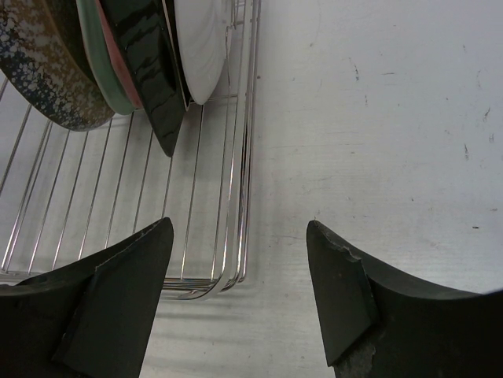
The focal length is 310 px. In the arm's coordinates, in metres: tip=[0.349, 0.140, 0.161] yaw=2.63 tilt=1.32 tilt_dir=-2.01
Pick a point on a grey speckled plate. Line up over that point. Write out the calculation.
Grey speckled plate: at (42, 54)
Where the gripper would land: (289, 275)
Offset right in the image ~ -0.136 m
Offset up in the image ~ 0.126 m
Image right, in the arm's axes = (cos(yaw), sin(yaw)) = (cos(2.63), sin(2.63)) = (-0.872, 0.490)
Image up, in the arm's axes = (-sin(yaw), cos(yaw)) = (-0.490, -0.872)
Move = offset right * image right + offset up * image up = -0.136 * (-0.872, 0.490) + 0.126 * (-0.490, -0.872) = (0.057, -0.177) m
Target = tip + move = (0.349, 0.140) + (0.057, -0.177) = (0.406, -0.037) m
Length of the move = sqrt(0.057**2 + (-0.177)**2) = 0.186 m
Lined up before moving (within 0.02 m)? 0.186 >= 0.02, so no
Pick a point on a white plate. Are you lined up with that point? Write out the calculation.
White plate: at (203, 21)
Where the gripper would land: (289, 275)
Offset right in the image ~ -0.035 m
Offset up in the image ~ 0.166 m
Image right, in the arm's axes = (cos(yaw), sin(yaw)) = (cos(2.63), sin(2.63)) = (-0.872, 0.490)
Image up, in the arm's axes = (-sin(yaw), cos(yaw)) = (-0.490, -0.872)
Move = offset right * image right + offset up * image up = -0.035 * (-0.872, 0.490) + 0.166 * (-0.490, -0.872) = (-0.051, -0.162) m
Target = tip + move = (0.349, 0.140) + (-0.051, -0.162) = (0.298, -0.022) m
Length of the move = sqrt((-0.051)**2 + (-0.162)**2) = 0.170 m
Lined up (within 0.02 m)? 0.170 >= 0.02, so no
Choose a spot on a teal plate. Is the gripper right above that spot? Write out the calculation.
Teal plate: at (111, 87)
Where the gripper would land: (289, 275)
Offset right in the image ~ -0.128 m
Offset up in the image ~ 0.144 m
Image right, in the arm's axes = (cos(yaw), sin(yaw)) = (cos(2.63), sin(2.63)) = (-0.872, 0.490)
Image up, in the arm's axes = (-sin(yaw), cos(yaw)) = (-0.490, -0.872)
Move = offset right * image right + offset up * image up = -0.128 * (-0.872, 0.490) + 0.144 * (-0.490, -0.872) = (0.041, -0.188) m
Target = tip + move = (0.349, 0.140) + (0.041, -0.188) = (0.390, -0.048) m
Length of the move = sqrt(0.041**2 + (-0.188)**2) = 0.192 m
Lined up (within 0.02 m)? 0.192 >= 0.02, so no
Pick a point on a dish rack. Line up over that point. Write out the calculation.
Dish rack: at (79, 190)
Where the gripper would land: (289, 275)
Offset right in the image ~ -0.253 m
Offset up in the image ~ 0.108 m
Image right, in the arm's axes = (cos(yaw), sin(yaw)) = (cos(2.63), sin(2.63)) = (-0.872, 0.490)
Image up, in the arm's axes = (-sin(yaw), cos(yaw)) = (-0.490, -0.872)
Move = offset right * image right + offset up * image up = -0.253 * (-0.872, 0.490) + 0.108 * (-0.490, -0.872) = (0.168, -0.218) m
Target = tip + move = (0.349, 0.140) + (0.168, -0.218) = (0.517, -0.078) m
Length of the move = sqrt(0.168**2 + (-0.218)**2) = 0.275 m
Lined up before moving (within 0.02 m)? 0.275 >= 0.02, so no
